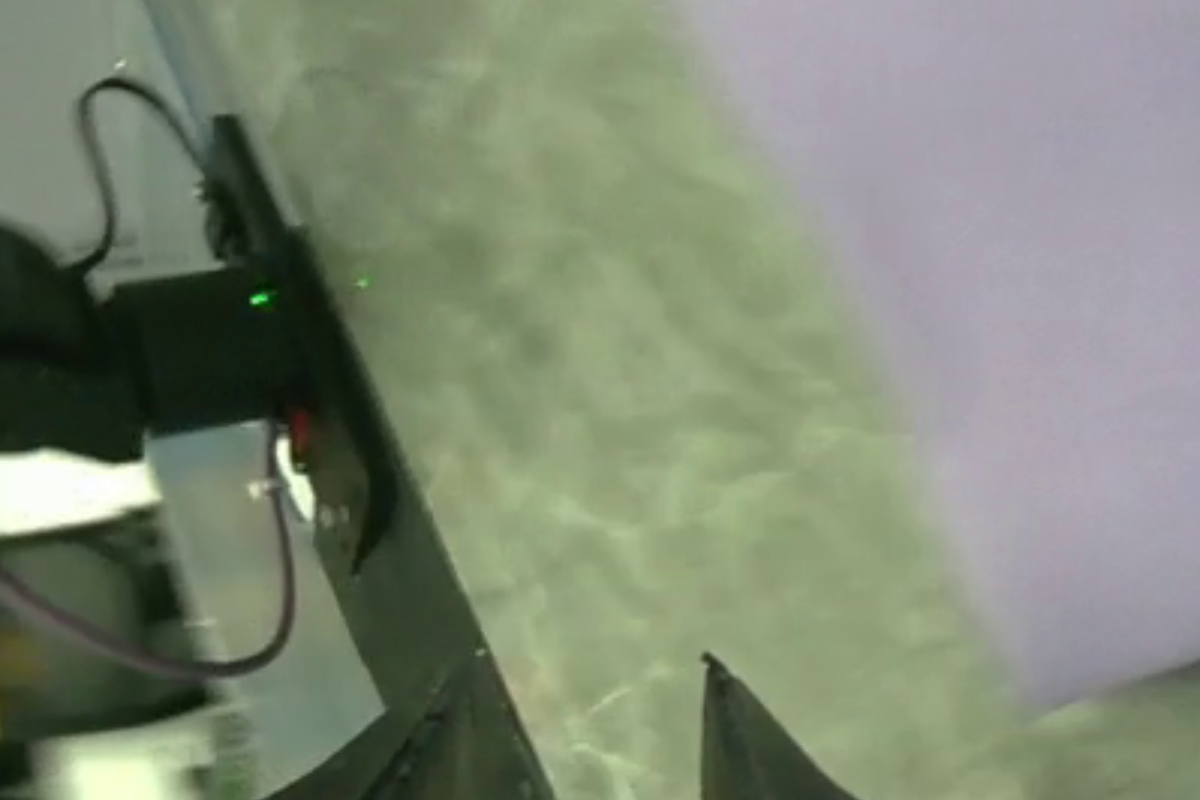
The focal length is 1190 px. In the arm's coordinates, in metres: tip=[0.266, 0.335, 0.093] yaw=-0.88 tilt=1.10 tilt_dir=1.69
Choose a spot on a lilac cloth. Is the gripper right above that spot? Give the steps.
Lilac cloth: at (1165, 136)
Where the gripper would land: (1005, 579)
Offset right in the image: about 0.019 m
Offset up in the image: about 0.066 m
Image right, in the arm's axes = (cos(yaw), sin(yaw)) = (cos(-0.88), sin(-0.88)) = (0.637, -0.771)
Image up, in the arm's axes = (-sin(yaw), cos(yaw)) = (0.771, 0.637)
Move = offset right * image right + offset up * image up = 0.019 * (0.637, -0.771) + 0.066 * (0.771, 0.637) = (0.063, 0.027) m
New position = tip + move = (0.266, 0.335) + (0.063, 0.027) = (0.329, 0.362) m
Length of the move = sqrt(0.063^2 + 0.027^2) = 0.069 m
Lined up (within 0.02 m)? 0.069 >= 0.02, so no
